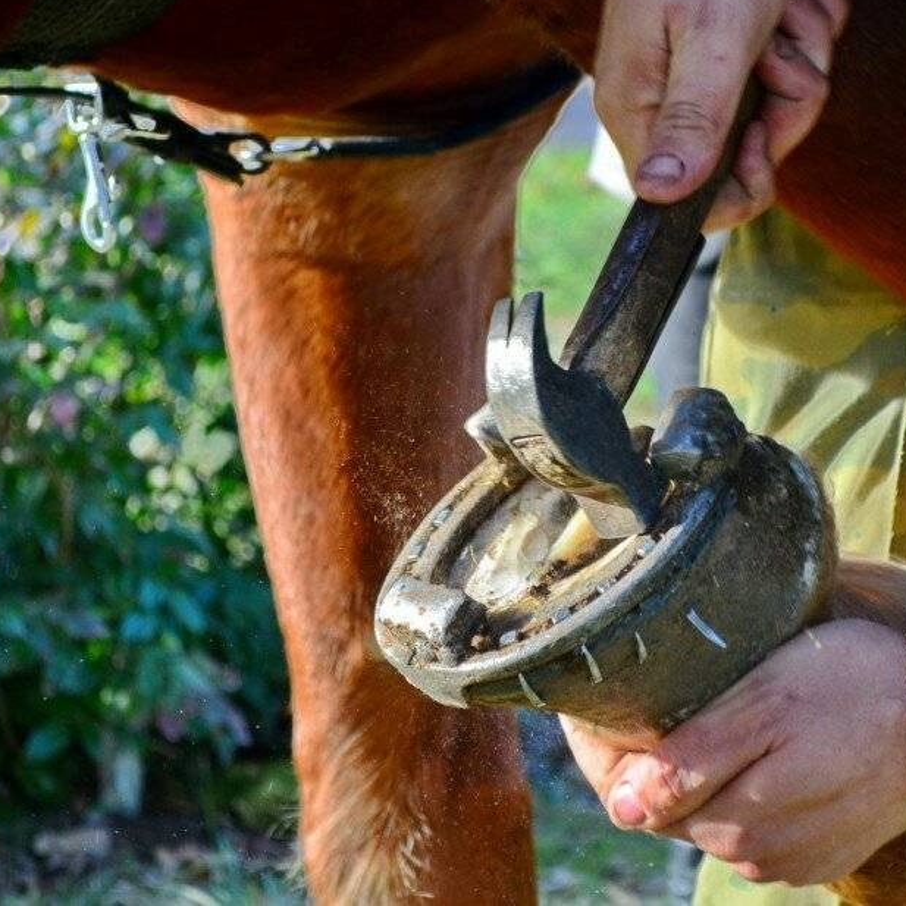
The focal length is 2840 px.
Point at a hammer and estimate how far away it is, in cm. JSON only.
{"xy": [599, 361], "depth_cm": 93.6}
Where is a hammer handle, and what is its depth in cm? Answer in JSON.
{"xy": [646, 275], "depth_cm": 95.4}
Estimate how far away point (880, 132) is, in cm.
106.8
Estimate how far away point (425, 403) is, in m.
1.29
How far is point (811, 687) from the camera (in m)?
0.94
